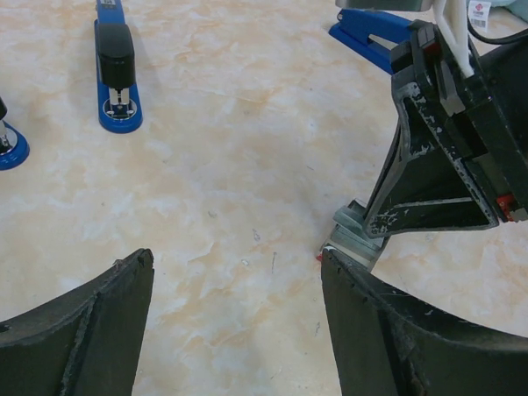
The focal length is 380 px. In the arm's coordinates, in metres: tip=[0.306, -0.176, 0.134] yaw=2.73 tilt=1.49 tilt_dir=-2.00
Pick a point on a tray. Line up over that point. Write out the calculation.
Tray: at (352, 237)
Where the gripper would land: (204, 345)
Error right in the picture ≈ 0.111 m
Error up in the picture ≈ 0.083 m
Picture right, in the arm's axes = (cos(yaw), sin(yaw)) = (cos(2.73), sin(2.73)) = (-0.916, 0.400)
Picture up, in the arm's axes = (-sin(yaw), cos(yaw)) = (-0.400, -0.916)
Move = error right × picture right + error up × picture up = 0.111 × (-0.916, 0.400) + 0.083 × (-0.400, -0.916) = (-0.135, -0.032) m
Goal = tip + move = (0.306, -0.176) + (-0.135, -0.032) = (0.171, -0.208) m
Distance to move = √((-0.135)² + (-0.032)²) = 0.139 m
Lined up to begin with (within 0.02 m)? 0.139 ≥ 0.02, so no
